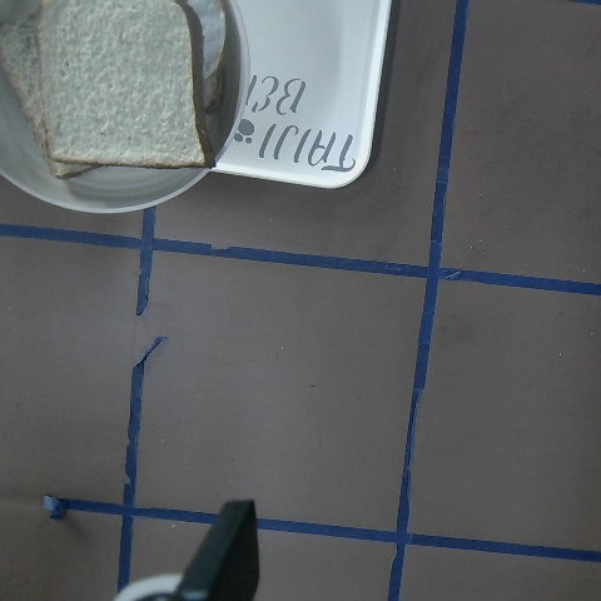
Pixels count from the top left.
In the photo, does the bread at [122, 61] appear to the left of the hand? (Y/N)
Y.

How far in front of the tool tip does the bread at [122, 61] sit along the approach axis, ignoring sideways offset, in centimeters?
19.7 cm.

